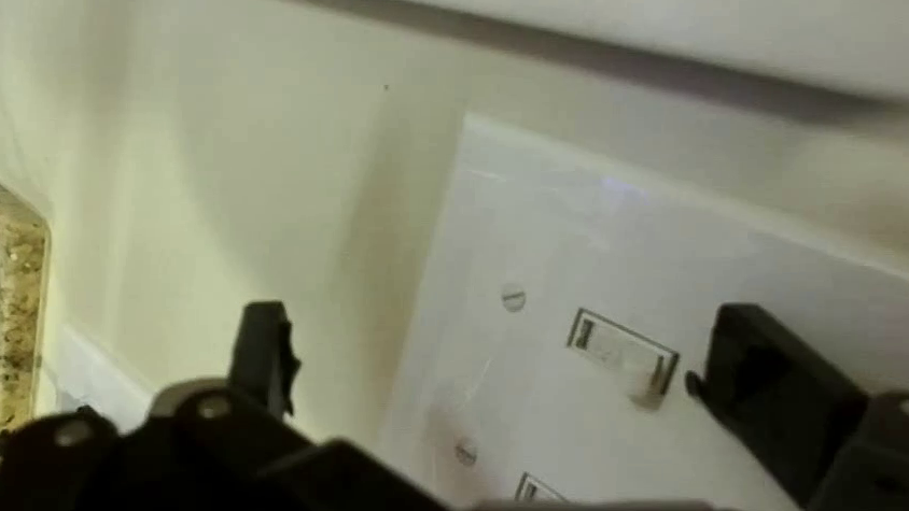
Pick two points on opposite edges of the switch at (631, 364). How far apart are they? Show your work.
Actual size ≈ 2.5 cm
Edges: (568, 334), (669, 383)
Apparent size = sqrt((669 - 568)^2 + (383 - 334)^2) = 112 px
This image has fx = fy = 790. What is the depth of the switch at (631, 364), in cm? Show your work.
Distance from the camera = focal length * actual size / apparent size = 790 * 2.5 / 112 = 17.6 cm
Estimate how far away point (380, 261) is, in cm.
23.4
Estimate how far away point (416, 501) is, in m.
0.088
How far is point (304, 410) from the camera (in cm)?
26.5
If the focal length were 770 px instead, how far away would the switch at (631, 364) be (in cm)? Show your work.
Distance from the camera = focal length * actual size / apparent size = 770 * 2.5 / 112 = 17.2 cm
